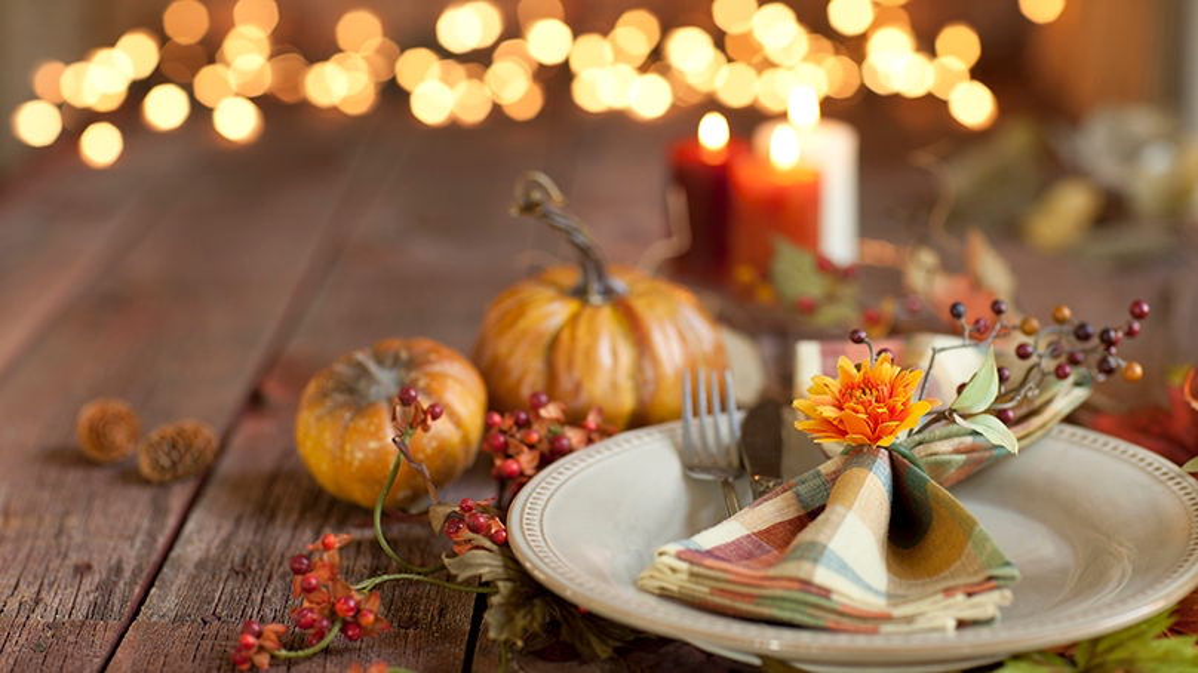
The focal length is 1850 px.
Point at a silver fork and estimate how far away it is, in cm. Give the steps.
Position in the image: (713, 441)
Edges: (700, 369), (728, 515)
Size in pixels = sqrt((728 - 700)**2 + (515 - 369)**2) = 149 px
Physical size ~ 6.4 cm
Distance from the camera = focal length * physical size / size in pixels = 1850 * 6.4 / 149 = 79.5 cm
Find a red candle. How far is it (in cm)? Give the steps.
Position in the image: (706, 194)
Edges: (702, 277), (709, 113)
Size in pixels = sqrt((709 - 702)**2 + (277 - 113)**2) = 164 px
Physical size ~ 10.0 cm
Distance from the camera = focal length * physical size / size in pixels = 1850 * 10.0 / 164 = 112.8 cm
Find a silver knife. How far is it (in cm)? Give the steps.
Position in the image: (762, 445)
Edges: (759, 497), (764, 400)
Size in pixels = sqrt((764 - 759)**2 + (497 - 400)**2) = 97 px
Physical size ~ 4.2 cm
Distance from the camera = focal length * physical size / size in pixels = 1850 * 4.2 / 97 = 80.1 cm
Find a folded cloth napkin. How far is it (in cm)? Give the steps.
Position in the image: (860, 543)
Edges: (642, 587), (1087, 392)
Size in pixels = sqrt((1087 - 642)**2 + (587 - 392)**2) = 486 px
Physical size ~ 18.1 cm
Distance from the camera = focal length * physical size / size in pixels = 1850 * 18.1 / 486 = 68.9 cm
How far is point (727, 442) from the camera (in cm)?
80.3
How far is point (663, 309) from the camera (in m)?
0.884
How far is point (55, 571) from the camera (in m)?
0.790
